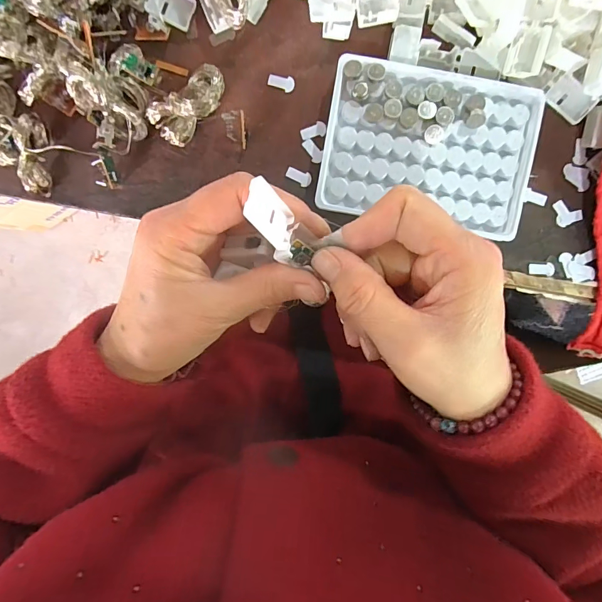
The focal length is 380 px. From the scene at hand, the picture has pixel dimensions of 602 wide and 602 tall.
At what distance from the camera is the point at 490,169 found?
239 mm

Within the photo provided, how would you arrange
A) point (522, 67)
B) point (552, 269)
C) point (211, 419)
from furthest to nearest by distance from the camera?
point (211, 419)
point (552, 269)
point (522, 67)

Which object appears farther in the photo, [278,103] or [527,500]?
[278,103]

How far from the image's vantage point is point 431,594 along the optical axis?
196 mm

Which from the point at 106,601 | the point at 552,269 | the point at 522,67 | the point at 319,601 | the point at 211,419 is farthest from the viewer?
the point at 211,419

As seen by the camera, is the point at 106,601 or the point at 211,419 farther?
the point at 211,419

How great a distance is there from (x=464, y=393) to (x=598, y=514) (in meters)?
0.104

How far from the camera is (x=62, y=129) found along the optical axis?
261 mm

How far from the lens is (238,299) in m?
0.180

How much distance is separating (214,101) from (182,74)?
0.044 metres

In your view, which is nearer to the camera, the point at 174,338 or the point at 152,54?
the point at 174,338

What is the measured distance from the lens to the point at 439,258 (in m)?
0.156

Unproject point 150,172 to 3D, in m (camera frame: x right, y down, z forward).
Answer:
(-0.101, -0.087, 0.259)

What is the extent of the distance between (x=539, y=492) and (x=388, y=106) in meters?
0.228

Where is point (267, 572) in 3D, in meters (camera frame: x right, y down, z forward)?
(-0.016, 0.130, 0.188)

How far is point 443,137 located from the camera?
23.5 centimetres

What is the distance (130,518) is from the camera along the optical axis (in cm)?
19.3

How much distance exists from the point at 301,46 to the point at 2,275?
1.140 metres

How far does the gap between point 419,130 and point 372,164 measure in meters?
0.036

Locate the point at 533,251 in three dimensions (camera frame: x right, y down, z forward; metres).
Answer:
(0.160, -0.034, 0.257)

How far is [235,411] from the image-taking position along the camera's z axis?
351 mm

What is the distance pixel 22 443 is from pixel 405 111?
279 mm

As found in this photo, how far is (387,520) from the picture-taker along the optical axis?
0.222 m
